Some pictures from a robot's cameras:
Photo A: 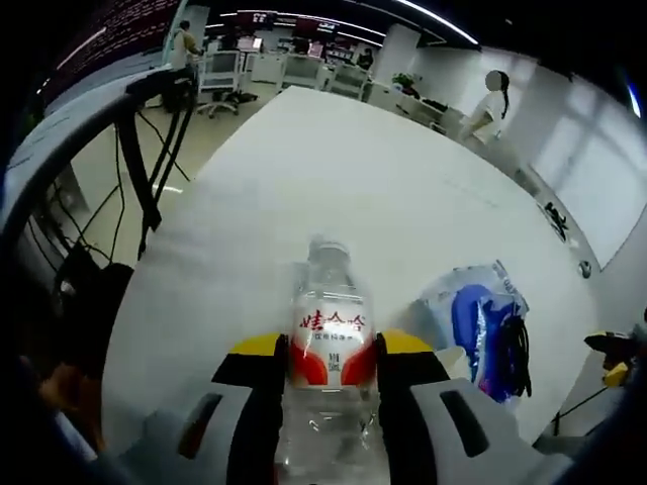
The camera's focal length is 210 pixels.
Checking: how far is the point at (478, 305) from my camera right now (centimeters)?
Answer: 19.2 cm.
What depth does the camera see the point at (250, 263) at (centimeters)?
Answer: 17.9 cm.
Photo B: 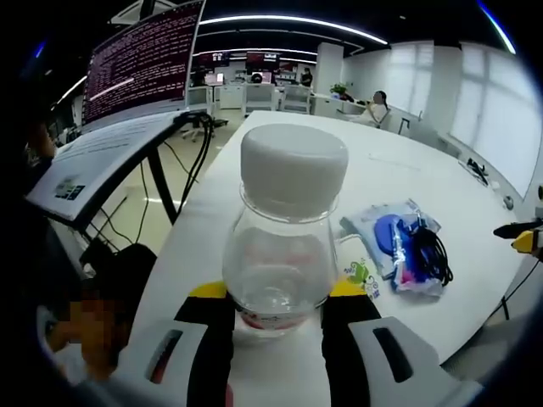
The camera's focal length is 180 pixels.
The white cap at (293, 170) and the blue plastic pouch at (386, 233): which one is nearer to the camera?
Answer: The white cap.
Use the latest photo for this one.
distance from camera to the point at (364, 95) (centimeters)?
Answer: 400.2 cm.
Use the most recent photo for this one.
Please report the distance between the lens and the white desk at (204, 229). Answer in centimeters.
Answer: 24.9 cm.
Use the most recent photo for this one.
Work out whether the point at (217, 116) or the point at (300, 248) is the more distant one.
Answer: The point at (217, 116).
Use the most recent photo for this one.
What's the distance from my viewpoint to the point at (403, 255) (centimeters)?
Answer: 20.6 cm.
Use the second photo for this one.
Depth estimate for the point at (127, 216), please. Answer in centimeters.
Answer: 126.4 cm.
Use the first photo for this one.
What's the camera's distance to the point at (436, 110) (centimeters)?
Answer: 253.0 cm.
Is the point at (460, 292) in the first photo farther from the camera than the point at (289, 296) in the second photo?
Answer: Yep.
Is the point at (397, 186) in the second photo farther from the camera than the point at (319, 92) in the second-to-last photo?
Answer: Nope.
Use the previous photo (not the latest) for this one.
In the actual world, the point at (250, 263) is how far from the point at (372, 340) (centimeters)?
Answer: 12.7 cm.
